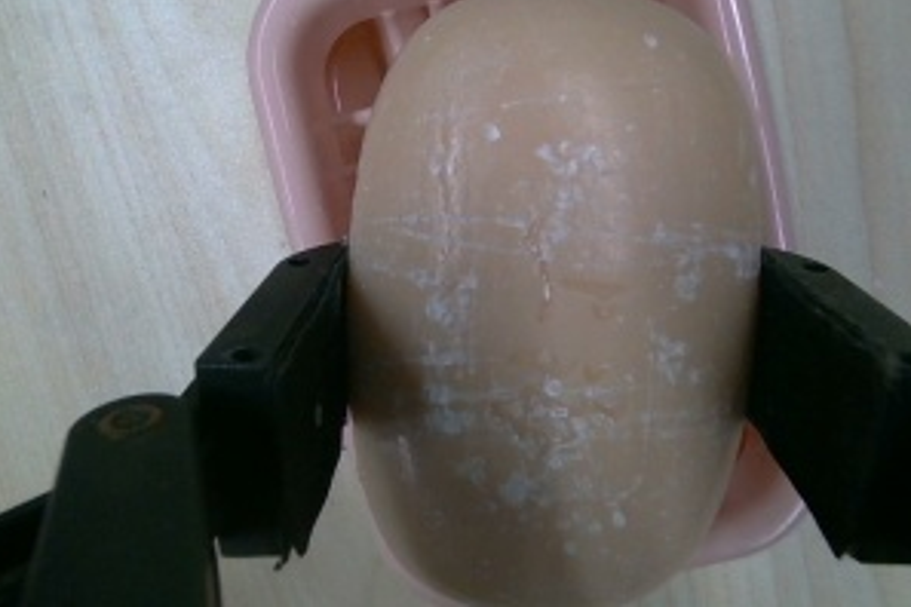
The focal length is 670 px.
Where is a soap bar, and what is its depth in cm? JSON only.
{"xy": [562, 286], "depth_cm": 7.4}
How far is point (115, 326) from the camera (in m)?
0.150
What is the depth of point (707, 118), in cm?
7.8
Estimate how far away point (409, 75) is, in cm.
8.0
